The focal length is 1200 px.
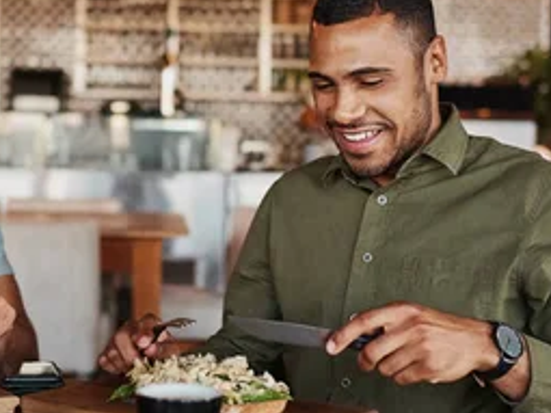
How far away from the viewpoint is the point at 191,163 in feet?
26.1

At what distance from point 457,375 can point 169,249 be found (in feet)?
21.1

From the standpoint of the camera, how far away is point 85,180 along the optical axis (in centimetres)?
783

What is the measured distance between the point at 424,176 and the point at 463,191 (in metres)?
0.07

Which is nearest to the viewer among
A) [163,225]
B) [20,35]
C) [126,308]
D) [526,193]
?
[526,193]

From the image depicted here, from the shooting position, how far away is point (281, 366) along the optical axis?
2.11 metres

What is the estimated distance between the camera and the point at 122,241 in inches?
185

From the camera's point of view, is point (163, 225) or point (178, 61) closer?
point (163, 225)

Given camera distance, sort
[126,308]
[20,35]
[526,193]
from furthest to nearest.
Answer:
1. [20,35]
2. [126,308]
3. [526,193]

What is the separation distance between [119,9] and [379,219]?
8.49 m

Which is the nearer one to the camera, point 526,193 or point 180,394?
point 180,394

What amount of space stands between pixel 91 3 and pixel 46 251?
630 cm

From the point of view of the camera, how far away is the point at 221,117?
10.3 metres

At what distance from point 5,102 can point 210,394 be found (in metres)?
9.15

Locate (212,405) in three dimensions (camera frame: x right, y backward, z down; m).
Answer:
(-0.07, -1.24, 0.21)

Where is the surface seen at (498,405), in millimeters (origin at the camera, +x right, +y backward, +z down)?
(338, -1875, 304)

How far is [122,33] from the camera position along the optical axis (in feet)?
33.4

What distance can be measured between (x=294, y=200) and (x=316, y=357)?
30 cm

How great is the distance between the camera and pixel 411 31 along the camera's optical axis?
1.98m

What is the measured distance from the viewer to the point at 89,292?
4.23m

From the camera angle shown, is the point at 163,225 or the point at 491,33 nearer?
the point at 163,225

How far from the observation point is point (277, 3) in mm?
10159

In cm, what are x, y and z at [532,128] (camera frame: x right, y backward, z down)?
(181, -870, -55)
